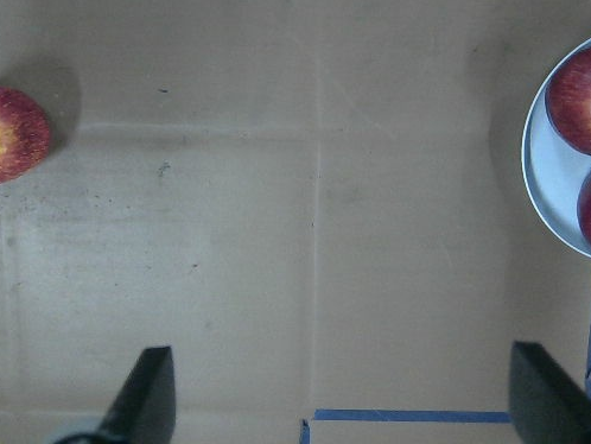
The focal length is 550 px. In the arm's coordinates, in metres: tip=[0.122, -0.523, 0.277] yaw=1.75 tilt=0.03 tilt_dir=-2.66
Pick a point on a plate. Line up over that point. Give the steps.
Plate: pixel (554, 170)
Going straight down, the gripper lands at: (317, 204)
Offset right in the picture ≈ 0.181 m
Offset up in the picture ≈ 0.024 m
Picture right, in the arm's axes = (cos(yaw), sin(yaw)) = (cos(1.75), sin(1.75)) = (-0.178, 0.984)
Picture up, in the arm's axes = (-sin(yaw), cos(yaw)) = (-0.984, -0.178)
Move = offset right × picture right + offset up × picture up = 0.181 × (-0.178, 0.984) + 0.024 × (-0.984, -0.178) = (-0.056, 0.174) m
Goal = tip + move = (0.122, -0.523) + (-0.056, 0.174) = (0.066, -0.349) m
Length of the move = √((-0.056)² + 0.174²) = 0.183 m
Lined up to begin with (within 0.02 m)? 0.183 ≥ 0.02, so no
